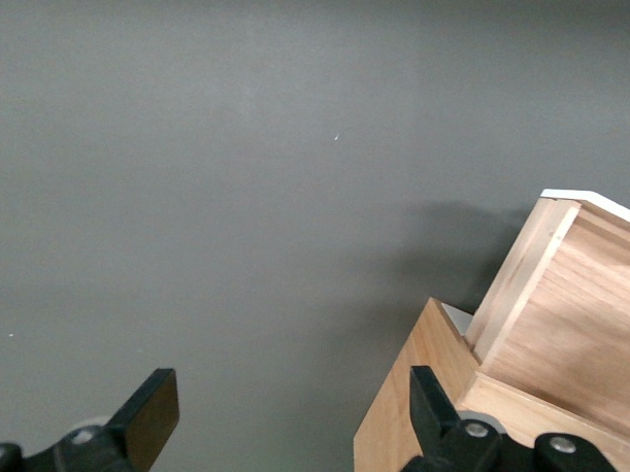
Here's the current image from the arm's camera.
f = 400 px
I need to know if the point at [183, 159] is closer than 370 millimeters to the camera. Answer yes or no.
No

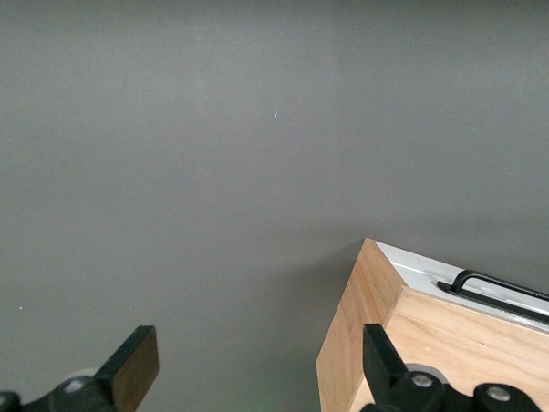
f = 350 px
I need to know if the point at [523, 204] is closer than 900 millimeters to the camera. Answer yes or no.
Yes

